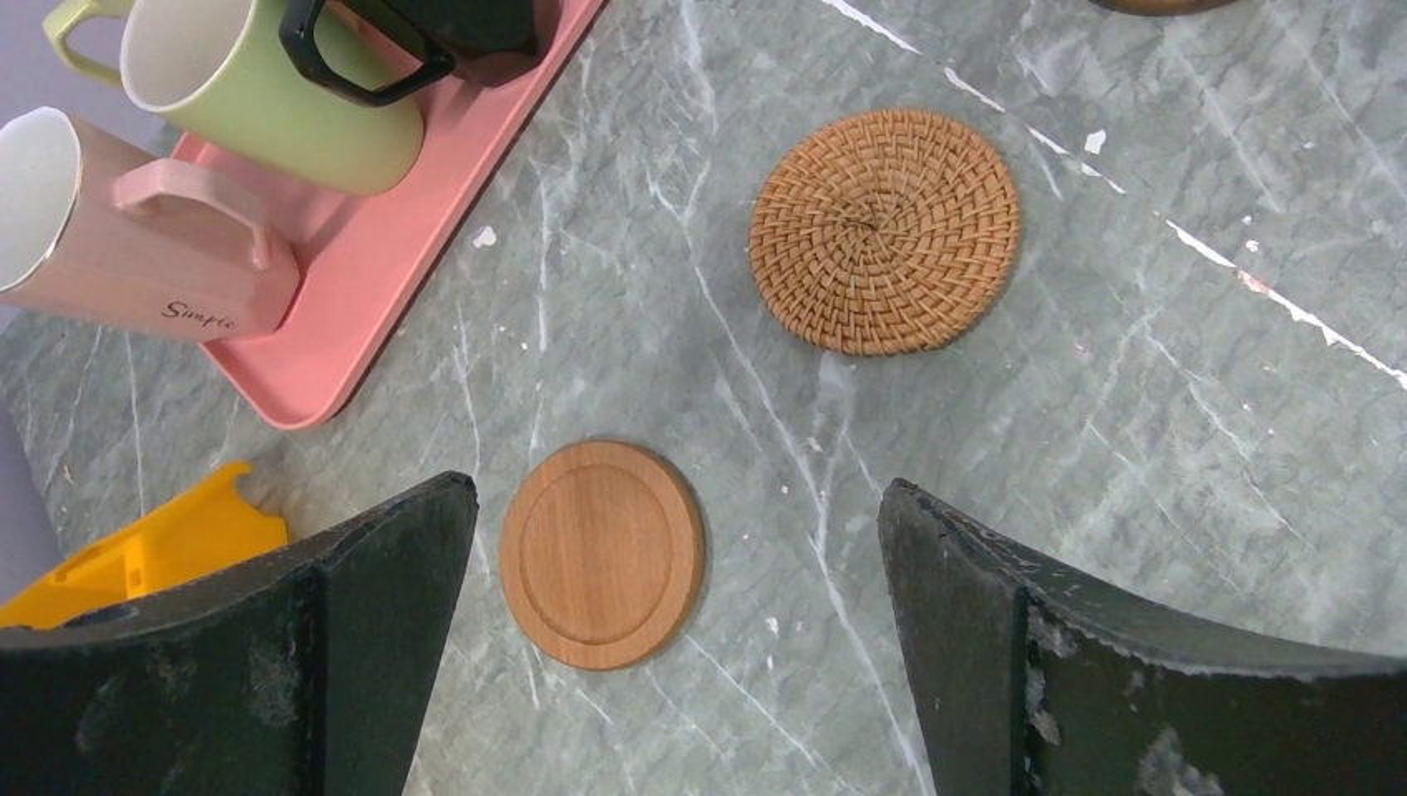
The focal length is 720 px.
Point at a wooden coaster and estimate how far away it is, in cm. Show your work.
Location: (603, 526)
Edges: (602, 441), (602, 669)
Apparent span = 669 - 441 = 228 px
True span ≈ 8.8 cm
Depth = focal length × true span / apparent span = 720 × 8.8 / 228 = 27.8 cm
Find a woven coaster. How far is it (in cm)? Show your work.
Location: (886, 219)
Edges: (750, 232), (1017, 232)
Apparent span = 1017 - 750 = 267 px
True span ≈ 9.8 cm
Depth = focal length × true span / apparent span = 720 × 9.8 / 267 = 26.4 cm
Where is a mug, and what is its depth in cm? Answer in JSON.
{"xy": [143, 249], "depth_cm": 29.8}
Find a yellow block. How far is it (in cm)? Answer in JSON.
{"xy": [208, 531], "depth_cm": 31.1}
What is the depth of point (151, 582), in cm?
27.5
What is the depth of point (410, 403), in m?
0.342
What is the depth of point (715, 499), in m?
0.277
